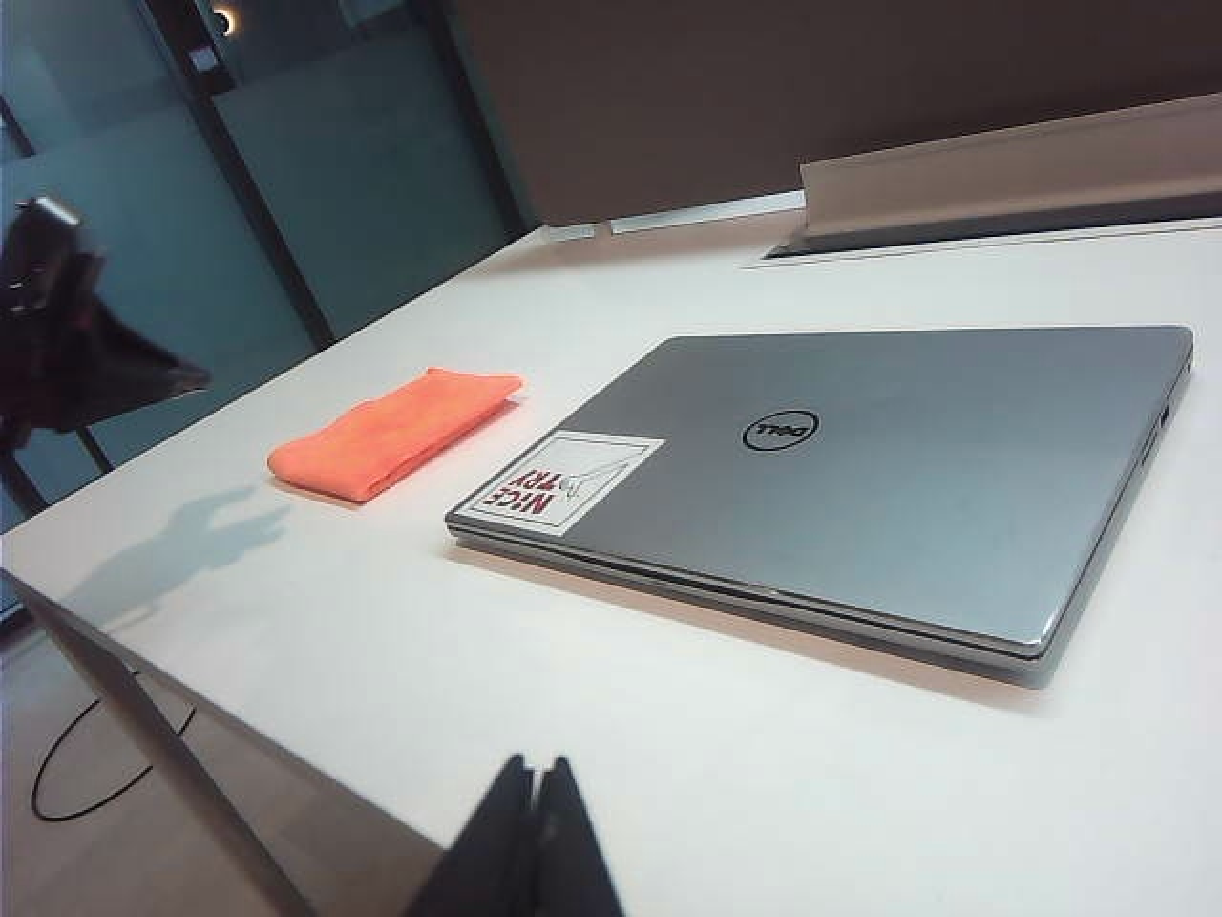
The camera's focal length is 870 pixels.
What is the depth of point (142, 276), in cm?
268.4
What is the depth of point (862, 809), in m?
0.267
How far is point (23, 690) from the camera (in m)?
2.298
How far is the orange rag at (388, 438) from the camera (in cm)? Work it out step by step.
Actual span ≈ 17.6 cm
Edges: (299, 486), (507, 375)
Apparent span = √((507 - 299)² + (486 - 375)²) = 236 px
Depth = focal length × actual span / apparent span = 870 × 17.6 / 236 = 64.9 cm
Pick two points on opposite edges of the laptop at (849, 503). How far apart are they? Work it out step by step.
Actual span ≈ 32.8 cm
Edges: (461, 503), (1125, 503)
Apparent span = 1125 - 461 = 664 px
